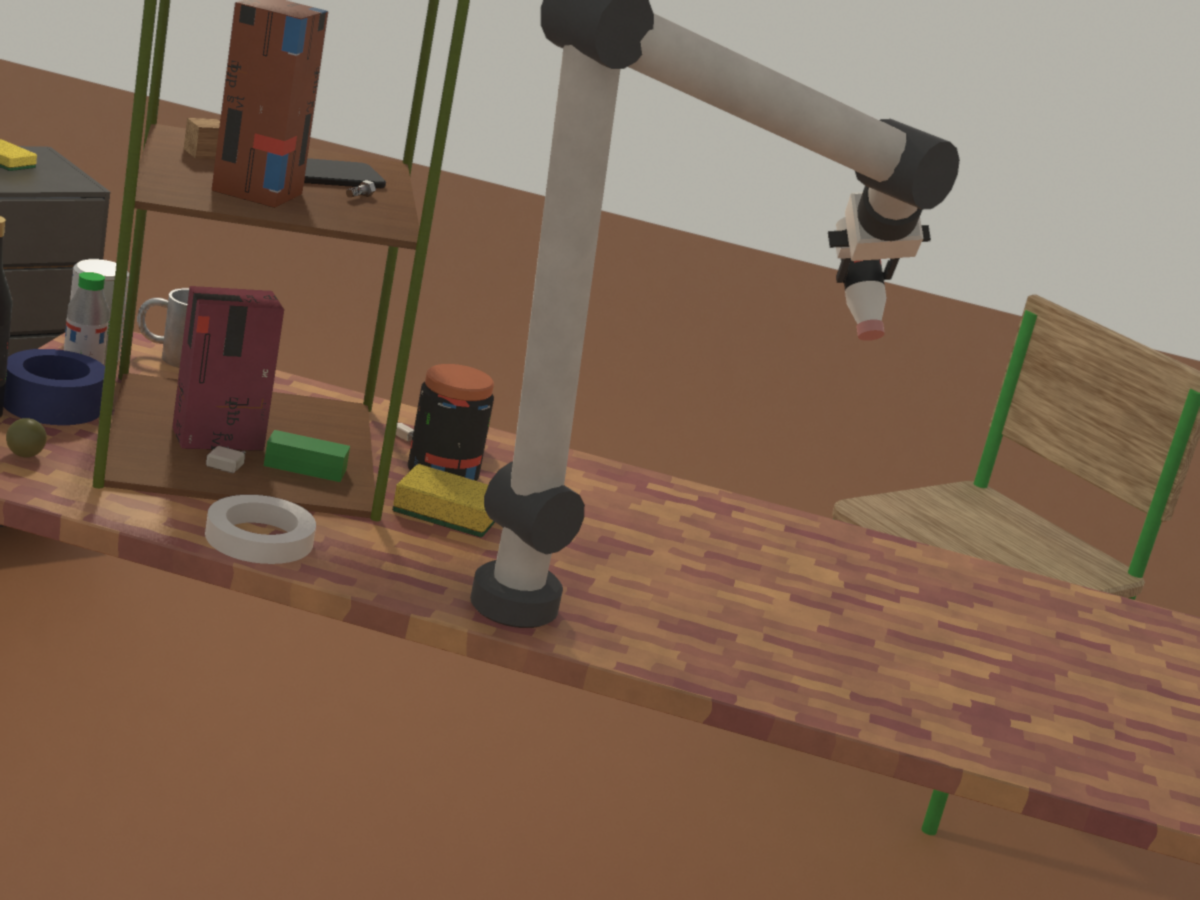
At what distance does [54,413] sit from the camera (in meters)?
2.166

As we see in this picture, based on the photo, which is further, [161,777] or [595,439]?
[595,439]

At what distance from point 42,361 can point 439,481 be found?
0.500m

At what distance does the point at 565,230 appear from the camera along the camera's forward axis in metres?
1.781

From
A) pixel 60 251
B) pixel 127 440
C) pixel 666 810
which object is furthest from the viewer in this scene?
pixel 60 251

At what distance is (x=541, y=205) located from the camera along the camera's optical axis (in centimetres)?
670.6

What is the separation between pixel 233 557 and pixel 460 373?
0.394m

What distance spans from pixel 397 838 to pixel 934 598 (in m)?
1.170

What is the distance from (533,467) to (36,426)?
22.68 inches

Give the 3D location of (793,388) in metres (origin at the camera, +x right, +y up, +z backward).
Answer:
(0.554, 0.176, -5.429)

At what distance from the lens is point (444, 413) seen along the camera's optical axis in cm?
218.6

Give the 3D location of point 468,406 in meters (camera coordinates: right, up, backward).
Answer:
(-0.151, 0.050, -2.185)

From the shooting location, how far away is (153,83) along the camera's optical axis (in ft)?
7.193

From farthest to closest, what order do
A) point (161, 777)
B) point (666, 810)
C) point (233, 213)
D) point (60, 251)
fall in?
1. point (60, 251)
2. point (666, 810)
3. point (161, 777)
4. point (233, 213)

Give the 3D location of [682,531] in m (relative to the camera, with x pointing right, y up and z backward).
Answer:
(0.098, -0.097, -2.247)

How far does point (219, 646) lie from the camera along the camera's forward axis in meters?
3.466

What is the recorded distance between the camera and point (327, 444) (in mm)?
2176

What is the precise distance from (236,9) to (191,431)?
48.9 centimetres

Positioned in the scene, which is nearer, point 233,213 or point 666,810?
point 233,213

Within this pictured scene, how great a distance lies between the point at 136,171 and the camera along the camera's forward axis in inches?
75.38

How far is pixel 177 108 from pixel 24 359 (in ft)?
16.229

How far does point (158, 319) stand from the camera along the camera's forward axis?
4.930 metres

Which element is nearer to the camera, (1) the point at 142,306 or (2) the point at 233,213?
(2) the point at 233,213
